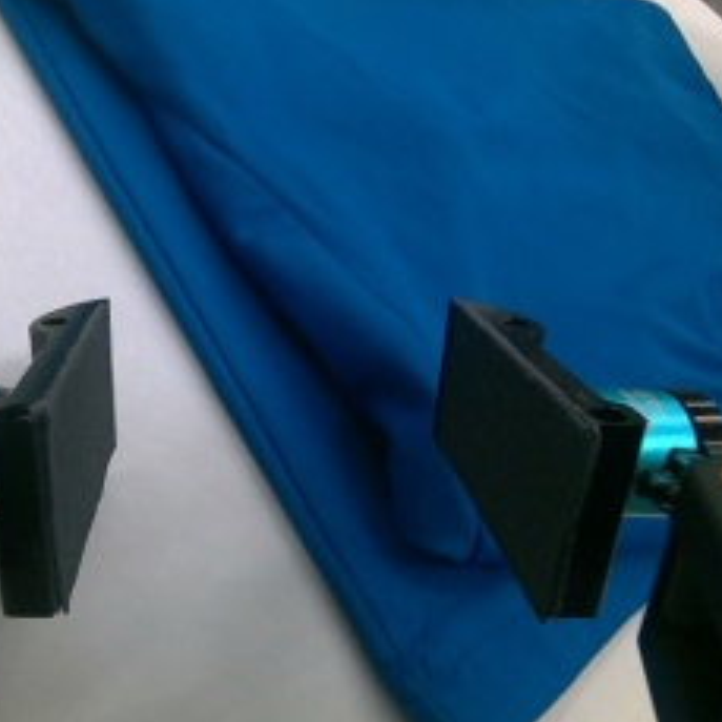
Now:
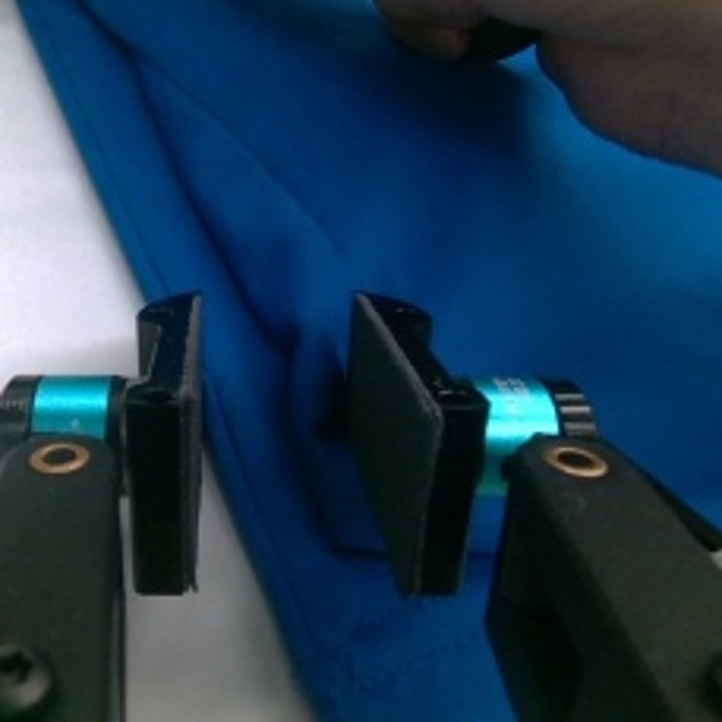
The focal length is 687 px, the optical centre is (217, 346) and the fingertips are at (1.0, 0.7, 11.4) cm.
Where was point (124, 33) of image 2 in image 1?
[136, 80]
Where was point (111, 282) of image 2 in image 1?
[160, 330]
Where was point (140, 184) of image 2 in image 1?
[170, 233]
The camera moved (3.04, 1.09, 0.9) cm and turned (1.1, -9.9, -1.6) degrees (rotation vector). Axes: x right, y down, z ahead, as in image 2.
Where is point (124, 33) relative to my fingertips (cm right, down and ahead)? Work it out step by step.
Same point in image 1: (136, 80)
Lens distortion: small
Without the rotation = (136, 80) rotated by (-1.1, 9.9, 1.6) degrees = (262, 96)
Parallax in x = 262 - 124 = 138 px
Pixels from centre = 262 - 217 = 45 px
Depth = (focal length * move right - pixels from centre * move ahead) / parallax = (687 * 3.04 - 45 * 0.9) / 138 = (2088.48 - 40.5) / 138 = 2047.98 / 138 = 14.8 cm
Right of the camera = (x - centre x) * depth / focal length = (124 - 217) * 14.8 / 687 = -2.0 cm
Down from the camera = (y - centre y) * depth / focal length = (33 - 346) * 14.8 / 687 = -6.7 cm
From the fingertips = (right, down, depth) - fingertips = (-2.0, -6.7, 14.8) - (1.0, 0.7, 11.4) = (-3.0, -7.4, 3.4) cm
Between the fingers? no
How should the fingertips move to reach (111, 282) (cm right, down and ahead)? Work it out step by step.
Same point in image 1: (160, 330)
Lens distortion: small
Without the rotation = (160, 330) rotated by (-1.1, 9.9, 1.6) degrees = (279, 343)
Parallax in x = 279 - 111 = 168 px
Pixels from centre = 279 - 217 = 62 px
Depth = (focal length * move right - pixels from centre * move ahead) / parallax = (687 * 3.04 - 62 * 0.9) / 168 = (2088.48 - 55.8) / 168 = 2032.68 / 168 = 12.1 cm
Right of the camera = (x - centre x) * depth / focal length = (111 - 217) * 12.1 / 687 = -1.9 cm
Down from the camera = (y - centre y) * depth / focal length = (282 - 346) * 12.1 / 687 = -1.1 cm
From the fingertips = (right, down, depth) - fingertips = (-1.9, -1.1, 12.1) - (1.0, 0.7, 11.4) = (-2.9, -1.8, 0.7) cm
Between the fingers? maybe
